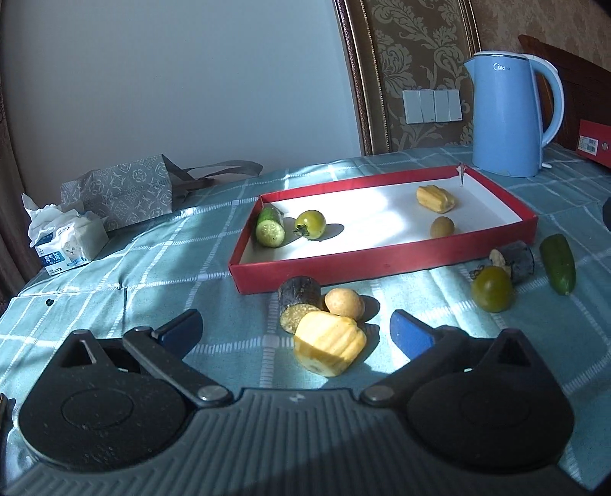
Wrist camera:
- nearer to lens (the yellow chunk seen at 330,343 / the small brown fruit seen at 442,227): the yellow chunk
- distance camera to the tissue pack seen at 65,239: 14.9 inches
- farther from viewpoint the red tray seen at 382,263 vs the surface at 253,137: the surface at 253,137
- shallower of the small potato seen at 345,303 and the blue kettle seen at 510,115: the small potato
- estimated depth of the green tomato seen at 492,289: 6.7 inches
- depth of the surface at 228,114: 27.2 inches
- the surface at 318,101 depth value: 26.0 inches
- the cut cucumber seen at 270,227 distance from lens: 12.7 inches
